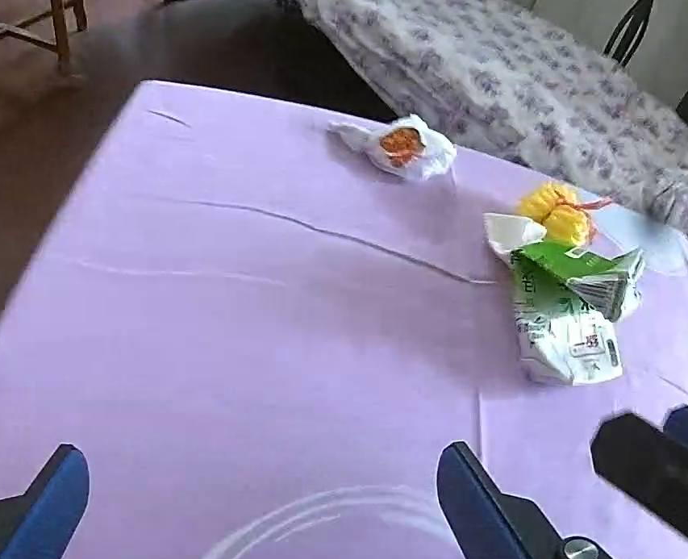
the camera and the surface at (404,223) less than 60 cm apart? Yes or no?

yes

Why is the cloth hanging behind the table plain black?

It isn't plain black; the fabric behind the table is whitish with a purplish floral pattern.

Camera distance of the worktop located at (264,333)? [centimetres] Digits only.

22.1

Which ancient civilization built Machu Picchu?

Machu Picchu was built by the Inca in the 15th century.

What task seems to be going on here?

Possibly picking up or sorting small packages on a table

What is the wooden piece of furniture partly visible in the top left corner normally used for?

Probably sitting on

